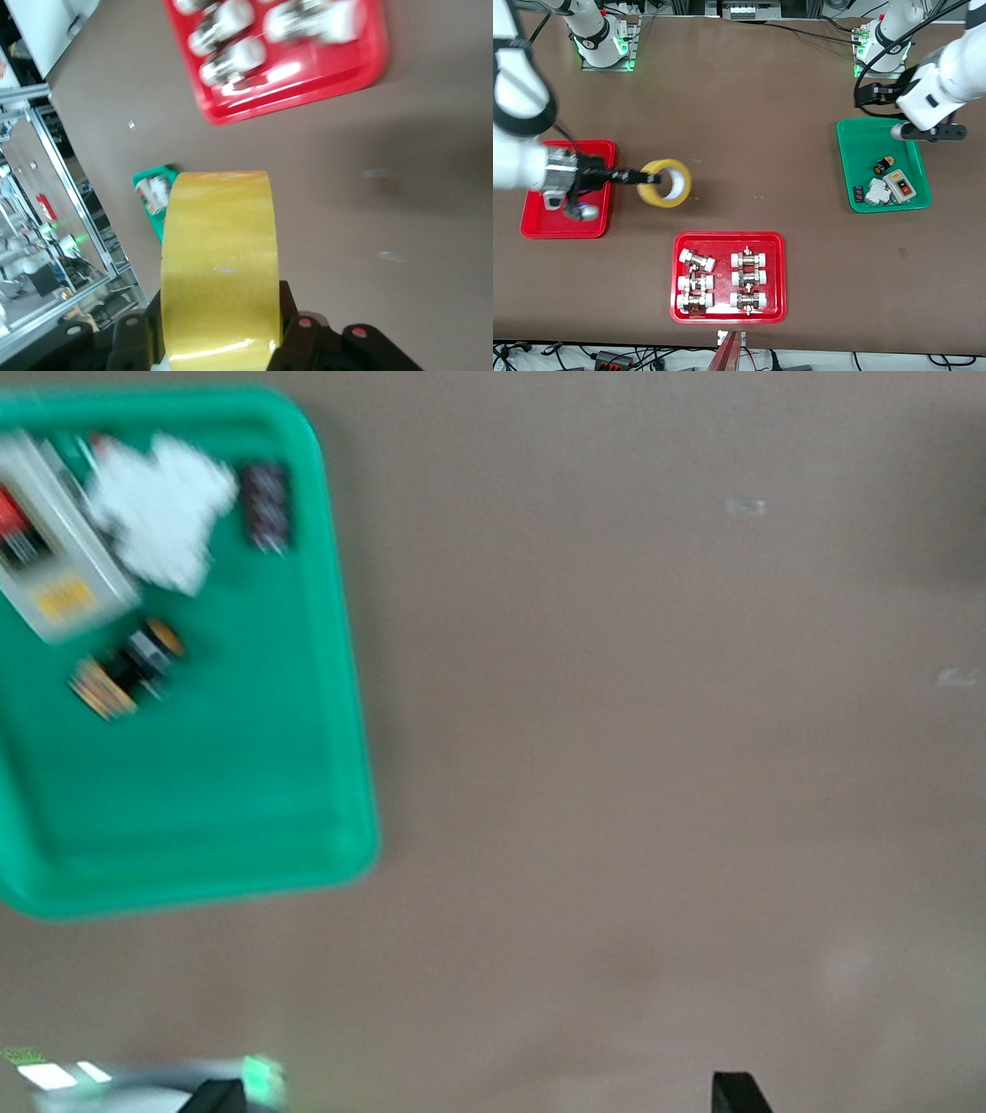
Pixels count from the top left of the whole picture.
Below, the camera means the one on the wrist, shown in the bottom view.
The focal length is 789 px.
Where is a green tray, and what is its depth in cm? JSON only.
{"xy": [184, 805], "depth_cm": 56.5}
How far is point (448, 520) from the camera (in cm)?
51.7
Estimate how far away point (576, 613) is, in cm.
56.1
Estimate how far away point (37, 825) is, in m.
0.551
